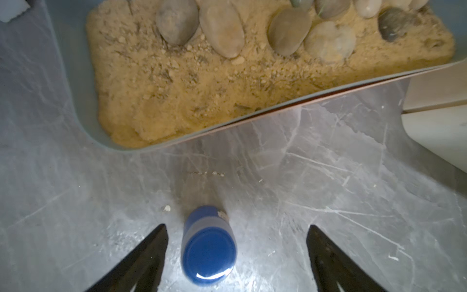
Q: What planar nudge makes the fingers point straight at the blue paint can? (Unit: inches) Digits only. Count right and down as positive.
A: -0.6, +0.3
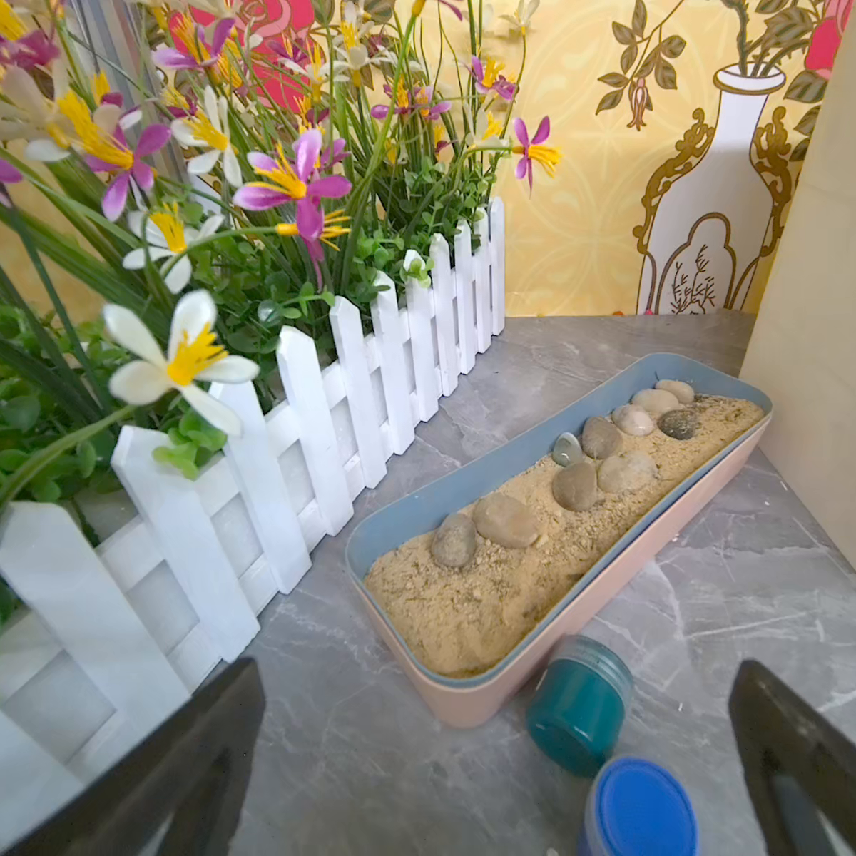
Q: What planar nudge makes the fingers point straight at the blue can @ (639,812)? (Unit: inches) Digits only. Positive means right and down.
A: +1.8, +3.2
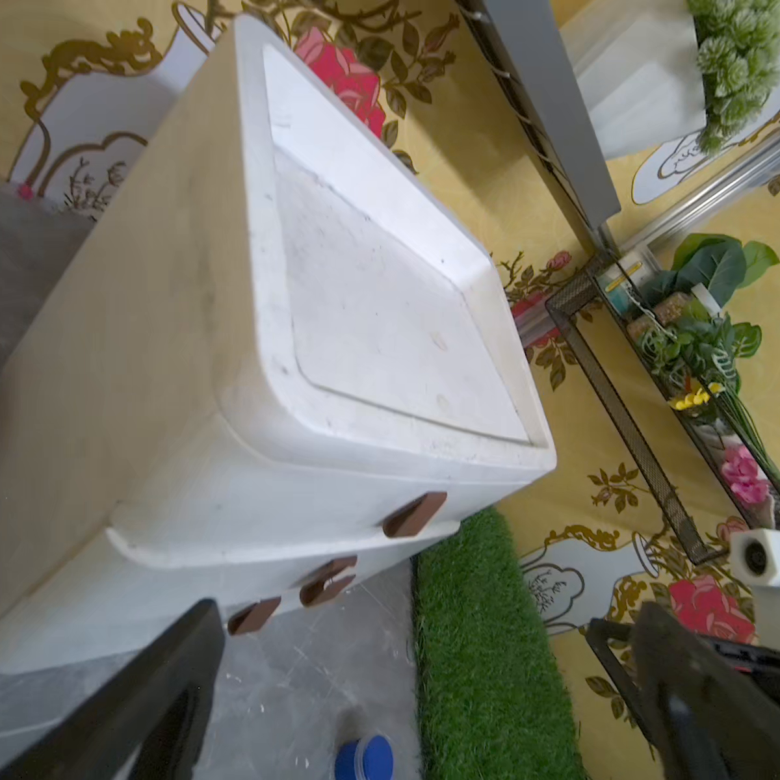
Q: What planar nudge makes the fingers point straight at the blue paint can? (Unit: inches) Digits only. Use signs: + is right and down.
A: -1.7, +11.8
